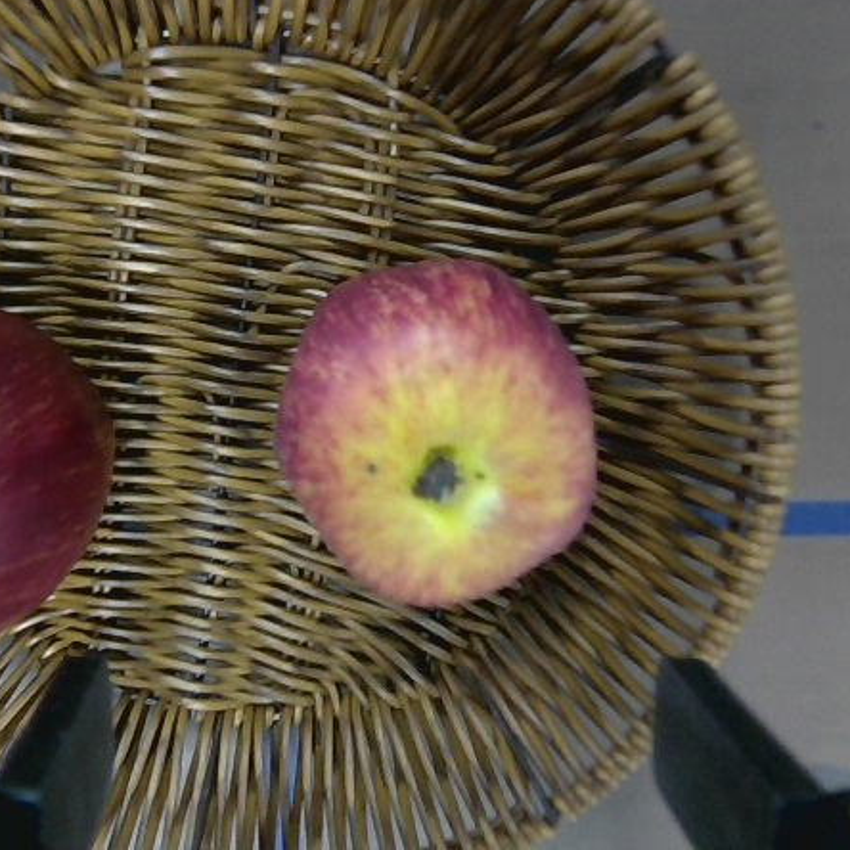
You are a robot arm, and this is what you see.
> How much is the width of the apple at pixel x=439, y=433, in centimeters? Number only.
6.5
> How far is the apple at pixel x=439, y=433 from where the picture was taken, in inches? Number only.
7.0
